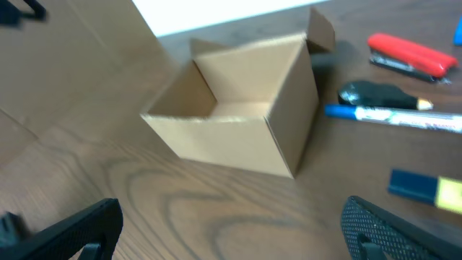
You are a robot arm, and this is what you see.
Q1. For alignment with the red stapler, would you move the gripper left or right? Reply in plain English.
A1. From what I can see, right.

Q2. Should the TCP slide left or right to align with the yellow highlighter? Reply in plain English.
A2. Right for the yellow highlighter.

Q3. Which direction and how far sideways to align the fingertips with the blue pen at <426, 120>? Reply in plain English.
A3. Estimate: 20.0 centimeters to the right.

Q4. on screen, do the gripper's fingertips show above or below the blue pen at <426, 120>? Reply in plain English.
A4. The gripper's fingertips appear below the blue pen at <426, 120> in the shot.

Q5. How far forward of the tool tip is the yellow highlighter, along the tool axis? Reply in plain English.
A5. 8.0 centimeters forward.

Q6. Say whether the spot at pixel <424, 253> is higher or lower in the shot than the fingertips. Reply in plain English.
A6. The spot at pixel <424, 253> is lower in the shot.

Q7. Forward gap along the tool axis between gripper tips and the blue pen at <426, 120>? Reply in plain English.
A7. About 14.8 centimeters, forward only.

